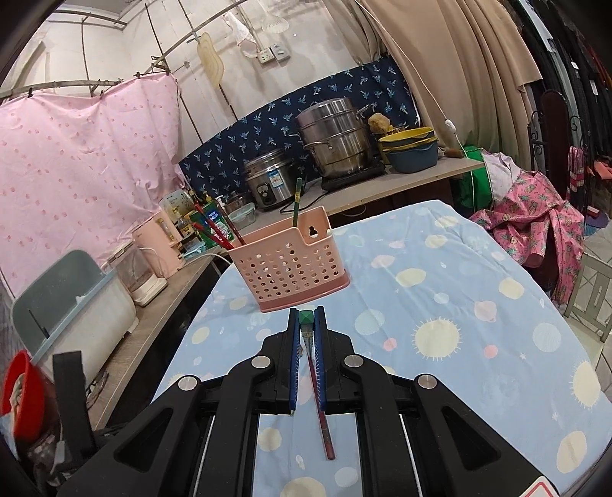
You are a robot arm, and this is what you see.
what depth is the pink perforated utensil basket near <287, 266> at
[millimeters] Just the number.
411

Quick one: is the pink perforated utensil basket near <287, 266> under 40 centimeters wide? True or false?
True

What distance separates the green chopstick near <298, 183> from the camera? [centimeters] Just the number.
35.6

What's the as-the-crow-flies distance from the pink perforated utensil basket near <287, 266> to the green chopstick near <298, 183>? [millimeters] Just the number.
143

